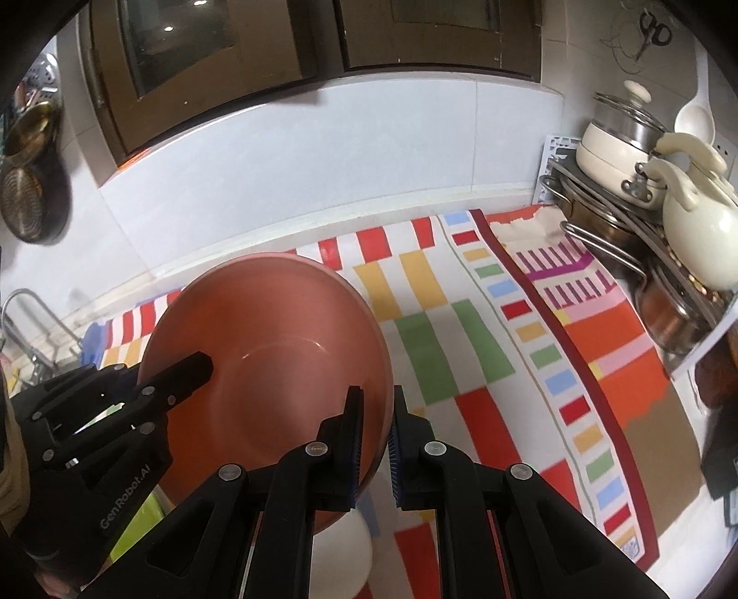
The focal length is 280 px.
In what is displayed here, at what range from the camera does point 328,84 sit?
26.8 centimetres

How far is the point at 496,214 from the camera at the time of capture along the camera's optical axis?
0.443 meters

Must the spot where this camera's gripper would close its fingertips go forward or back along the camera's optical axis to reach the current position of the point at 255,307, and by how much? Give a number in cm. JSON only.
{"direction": "forward", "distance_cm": 2.0}

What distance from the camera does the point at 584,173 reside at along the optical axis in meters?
0.305

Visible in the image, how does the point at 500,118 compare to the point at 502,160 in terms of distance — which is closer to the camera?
the point at 500,118

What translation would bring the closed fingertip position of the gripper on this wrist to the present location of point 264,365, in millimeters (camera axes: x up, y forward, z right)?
(8, 27, -64)

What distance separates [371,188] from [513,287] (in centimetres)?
24.9

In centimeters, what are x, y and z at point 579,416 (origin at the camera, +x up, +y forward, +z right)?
(-10.6, 23.2, 22.1)

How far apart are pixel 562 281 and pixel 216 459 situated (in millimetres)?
448

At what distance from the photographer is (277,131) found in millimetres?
294

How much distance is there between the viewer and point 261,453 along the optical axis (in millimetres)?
138

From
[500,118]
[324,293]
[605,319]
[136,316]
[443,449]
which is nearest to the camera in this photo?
[443,449]

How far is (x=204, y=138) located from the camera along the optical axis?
266 mm

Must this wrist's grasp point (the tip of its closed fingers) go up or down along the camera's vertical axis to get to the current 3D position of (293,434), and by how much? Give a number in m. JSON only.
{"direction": "down", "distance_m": 0.027}

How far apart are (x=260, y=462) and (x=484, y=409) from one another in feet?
0.700

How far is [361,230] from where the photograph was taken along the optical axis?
42.3cm

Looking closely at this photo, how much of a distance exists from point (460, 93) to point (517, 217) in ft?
0.785

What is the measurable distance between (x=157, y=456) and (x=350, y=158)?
39.2 centimetres

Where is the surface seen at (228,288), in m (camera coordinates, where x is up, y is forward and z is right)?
(0.016, 0.139, -0.078)

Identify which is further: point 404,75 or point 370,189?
point 370,189

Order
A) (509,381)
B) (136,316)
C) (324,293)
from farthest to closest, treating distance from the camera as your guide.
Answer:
(136,316) → (509,381) → (324,293)

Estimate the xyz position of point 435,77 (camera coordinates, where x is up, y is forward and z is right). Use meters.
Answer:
(0.325, 0.275, 0.084)

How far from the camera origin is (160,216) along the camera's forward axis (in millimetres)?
327

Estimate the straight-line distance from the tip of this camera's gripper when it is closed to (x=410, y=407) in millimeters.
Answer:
154

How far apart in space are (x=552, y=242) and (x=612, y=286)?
0.131 meters

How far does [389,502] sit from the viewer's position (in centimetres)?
21.3
